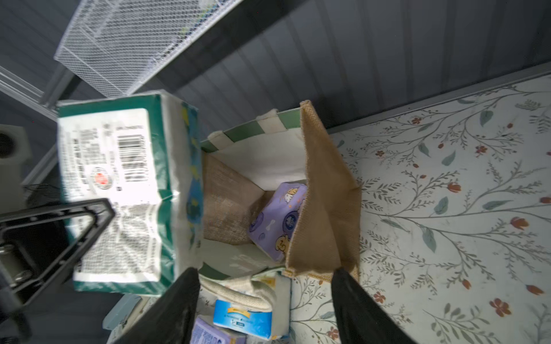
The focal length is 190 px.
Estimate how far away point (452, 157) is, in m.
0.329
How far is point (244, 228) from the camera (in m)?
0.420
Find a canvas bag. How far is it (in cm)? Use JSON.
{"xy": [278, 149], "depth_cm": 33.3}
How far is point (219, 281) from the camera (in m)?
0.208
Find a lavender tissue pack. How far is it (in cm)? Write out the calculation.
Position in the image: (272, 227)
Edge pixels: (264, 251), (287, 183)
Apparent span = sqrt((287 - 264)^2 + (251 - 183)^2) = 72 px
Actual span: about 13.4 cm
Distance = focal length * actual span / apparent span = 190 * 13.4 / 72 = 35.4 cm
